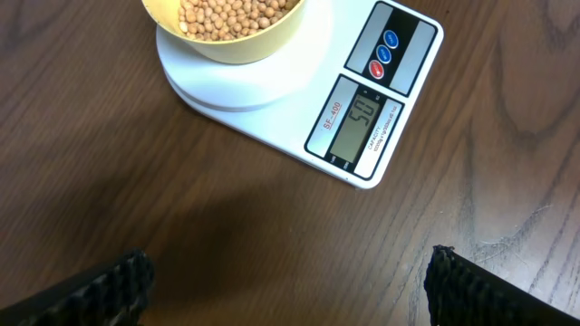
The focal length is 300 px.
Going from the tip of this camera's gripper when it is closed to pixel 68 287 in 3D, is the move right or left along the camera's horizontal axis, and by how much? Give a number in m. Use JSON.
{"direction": "left", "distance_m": 0.050}

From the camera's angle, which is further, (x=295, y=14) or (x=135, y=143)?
(x=135, y=143)

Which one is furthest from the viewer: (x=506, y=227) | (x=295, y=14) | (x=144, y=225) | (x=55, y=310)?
(x=144, y=225)

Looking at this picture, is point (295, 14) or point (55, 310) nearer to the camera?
point (55, 310)

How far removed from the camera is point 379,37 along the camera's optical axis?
0.234m

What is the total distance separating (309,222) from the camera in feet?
0.744

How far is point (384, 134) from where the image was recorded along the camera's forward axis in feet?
0.726

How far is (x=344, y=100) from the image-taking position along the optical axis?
0.739ft

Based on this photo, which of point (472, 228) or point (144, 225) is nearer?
point (472, 228)

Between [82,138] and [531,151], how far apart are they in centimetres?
37.4

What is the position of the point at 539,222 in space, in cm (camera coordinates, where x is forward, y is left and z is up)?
(21.1, -18.0, -4.2)

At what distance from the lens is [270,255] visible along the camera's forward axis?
0.735 feet

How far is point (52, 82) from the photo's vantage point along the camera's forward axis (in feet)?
0.914

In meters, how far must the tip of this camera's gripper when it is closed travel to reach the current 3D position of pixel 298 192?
0.138

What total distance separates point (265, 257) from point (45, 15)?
1.080 feet

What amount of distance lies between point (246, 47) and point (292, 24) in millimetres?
34

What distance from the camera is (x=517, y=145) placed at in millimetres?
225

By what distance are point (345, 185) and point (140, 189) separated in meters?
0.170

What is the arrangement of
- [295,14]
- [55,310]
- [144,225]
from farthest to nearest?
1. [144,225]
2. [295,14]
3. [55,310]

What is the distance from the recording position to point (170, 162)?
24.9 cm

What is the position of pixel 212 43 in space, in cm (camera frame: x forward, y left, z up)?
(17.4, 4.7, 7.2)

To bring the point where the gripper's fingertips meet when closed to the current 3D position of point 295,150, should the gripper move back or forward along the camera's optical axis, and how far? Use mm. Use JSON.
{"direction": "forward", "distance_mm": 124}

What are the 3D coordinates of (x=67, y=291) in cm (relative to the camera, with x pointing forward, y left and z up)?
(6.5, 5.0, -2.8)

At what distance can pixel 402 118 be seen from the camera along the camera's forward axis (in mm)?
224

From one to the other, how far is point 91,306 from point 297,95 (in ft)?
0.611

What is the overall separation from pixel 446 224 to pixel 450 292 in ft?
0.483

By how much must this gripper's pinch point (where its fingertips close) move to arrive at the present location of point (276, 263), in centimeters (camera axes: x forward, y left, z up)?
(12.7, 1.0, -4.1)
